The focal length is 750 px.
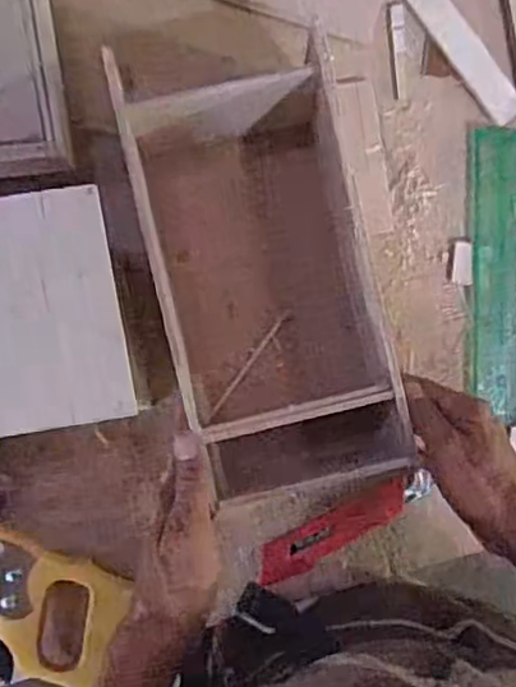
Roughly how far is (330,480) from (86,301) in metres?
0.23

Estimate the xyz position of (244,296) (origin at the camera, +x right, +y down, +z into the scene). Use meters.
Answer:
(-0.008, -0.033, 0.592)

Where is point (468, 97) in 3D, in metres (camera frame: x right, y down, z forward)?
(0.167, -0.189, 0.610)

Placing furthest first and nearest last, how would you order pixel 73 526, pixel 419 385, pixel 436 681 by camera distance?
pixel 73 526 → pixel 419 385 → pixel 436 681

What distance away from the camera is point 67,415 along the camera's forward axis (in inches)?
17.87

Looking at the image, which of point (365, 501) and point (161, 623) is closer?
point (161, 623)

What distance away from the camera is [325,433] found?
582 millimetres

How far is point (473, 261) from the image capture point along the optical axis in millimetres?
596

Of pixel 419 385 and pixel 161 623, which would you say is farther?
pixel 419 385

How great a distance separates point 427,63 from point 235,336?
0.26m

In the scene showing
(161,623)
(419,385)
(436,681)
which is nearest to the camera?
(436,681)

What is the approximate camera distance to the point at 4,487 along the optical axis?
56.1 centimetres

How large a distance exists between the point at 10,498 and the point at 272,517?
195mm

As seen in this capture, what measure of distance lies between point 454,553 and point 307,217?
290mm

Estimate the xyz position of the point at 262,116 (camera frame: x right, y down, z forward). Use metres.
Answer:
(0.006, -0.158, 0.569)

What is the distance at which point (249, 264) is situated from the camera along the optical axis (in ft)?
1.94

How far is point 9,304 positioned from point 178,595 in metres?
0.20

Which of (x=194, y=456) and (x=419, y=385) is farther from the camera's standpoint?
(x=419, y=385)

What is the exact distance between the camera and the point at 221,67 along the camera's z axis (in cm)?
61.5

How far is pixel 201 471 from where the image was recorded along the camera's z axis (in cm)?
42.8

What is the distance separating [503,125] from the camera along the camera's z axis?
60.6 cm

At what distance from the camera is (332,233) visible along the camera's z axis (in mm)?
596

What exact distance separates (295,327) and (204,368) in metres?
0.08
